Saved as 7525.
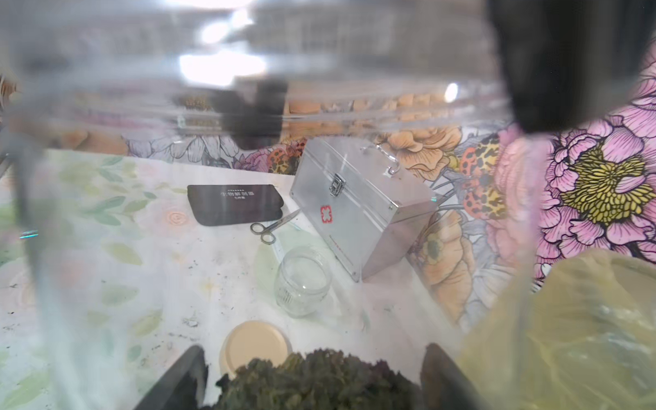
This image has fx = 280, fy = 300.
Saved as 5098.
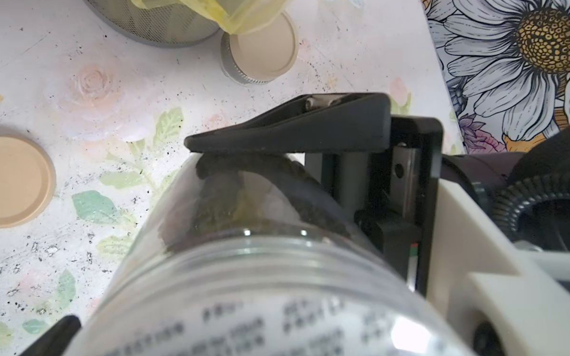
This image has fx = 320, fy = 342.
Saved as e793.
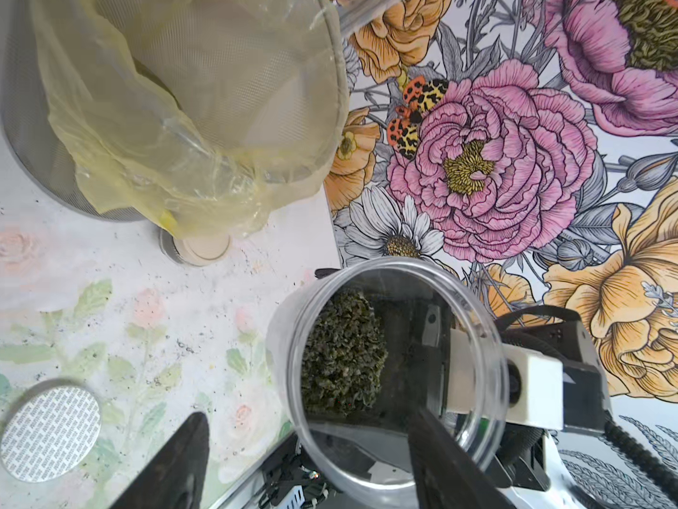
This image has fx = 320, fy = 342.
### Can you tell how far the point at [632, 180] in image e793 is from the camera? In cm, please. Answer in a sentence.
Seen from the camera, the point at [632, 180] in image e793 lies at a depth of 53.7 cm.

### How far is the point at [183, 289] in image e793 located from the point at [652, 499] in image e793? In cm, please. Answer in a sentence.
Going straight from the point at [183, 289] in image e793 to the point at [652, 499] in image e793 covers 86.2 cm.

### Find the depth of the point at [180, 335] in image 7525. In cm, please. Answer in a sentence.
The photo places the point at [180, 335] in image 7525 at a depth of 31.3 cm.

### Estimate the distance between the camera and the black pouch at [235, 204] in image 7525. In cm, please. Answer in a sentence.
The black pouch at [235, 204] in image 7525 sits 52.9 cm from the camera.

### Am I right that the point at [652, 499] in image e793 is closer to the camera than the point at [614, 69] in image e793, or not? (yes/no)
No.

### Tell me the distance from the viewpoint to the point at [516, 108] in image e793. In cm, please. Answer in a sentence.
Along the camera's viewing axis, the point at [516, 108] in image e793 is 59.8 cm out.

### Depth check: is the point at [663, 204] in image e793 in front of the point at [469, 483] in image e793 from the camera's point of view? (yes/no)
No.

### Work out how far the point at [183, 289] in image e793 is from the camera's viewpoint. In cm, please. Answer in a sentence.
The z-distance from the camera to the point at [183, 289] in image e793 is 44.1 cm.

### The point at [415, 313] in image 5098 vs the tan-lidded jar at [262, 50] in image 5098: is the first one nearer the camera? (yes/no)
Yes.

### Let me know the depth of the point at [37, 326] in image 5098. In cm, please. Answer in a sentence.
From the lens, the point at [37, 326] in image 5098 is about 29.1 cm away.

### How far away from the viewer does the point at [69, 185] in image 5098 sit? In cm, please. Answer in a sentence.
The z-distance from the camera to the point at [69, 185] in image 5098 is 30.2 cm.

